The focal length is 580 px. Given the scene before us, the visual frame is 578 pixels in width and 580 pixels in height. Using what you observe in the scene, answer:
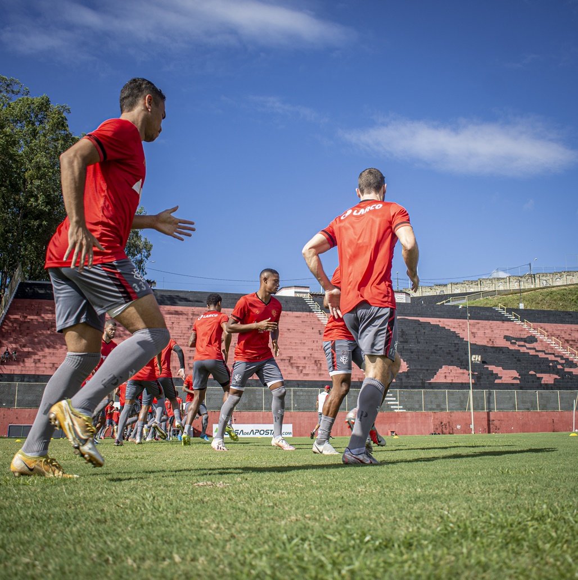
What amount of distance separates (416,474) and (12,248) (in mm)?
32936

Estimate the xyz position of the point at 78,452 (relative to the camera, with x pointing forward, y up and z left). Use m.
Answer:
(3.31, -0.93, 1.21)

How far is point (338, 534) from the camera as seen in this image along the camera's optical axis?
181cm

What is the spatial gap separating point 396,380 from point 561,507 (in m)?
30.2

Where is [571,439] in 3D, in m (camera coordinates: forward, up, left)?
(10.49, -2.71, -5.12)

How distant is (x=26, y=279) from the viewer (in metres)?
39.3

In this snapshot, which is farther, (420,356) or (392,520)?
(420,356)

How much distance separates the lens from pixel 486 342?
38.0 metres

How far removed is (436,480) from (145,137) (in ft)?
9.71

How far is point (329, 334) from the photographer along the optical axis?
297 inches

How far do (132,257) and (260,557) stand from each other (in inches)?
1900

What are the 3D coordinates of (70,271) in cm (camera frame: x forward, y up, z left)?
(349, 11, 132)

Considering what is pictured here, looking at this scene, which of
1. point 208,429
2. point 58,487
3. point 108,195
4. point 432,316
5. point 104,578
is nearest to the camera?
point 104,578

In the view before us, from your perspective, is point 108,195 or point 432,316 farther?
point 432,316

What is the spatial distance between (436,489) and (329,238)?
9.55 feet

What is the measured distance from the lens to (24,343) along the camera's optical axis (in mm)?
29078

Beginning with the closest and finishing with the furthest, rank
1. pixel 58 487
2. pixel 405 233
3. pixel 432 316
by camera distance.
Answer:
pixel 58 487 → pixel 405 233 → pixel 432 316

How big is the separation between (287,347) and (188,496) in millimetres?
31020

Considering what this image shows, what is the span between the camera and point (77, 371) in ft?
12.2

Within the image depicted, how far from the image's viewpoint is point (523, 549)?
5.31 ft

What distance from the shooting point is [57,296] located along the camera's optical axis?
12.2 ft

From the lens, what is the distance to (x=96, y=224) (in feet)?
11.6

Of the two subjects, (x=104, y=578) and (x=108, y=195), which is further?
(x=108, y=195)
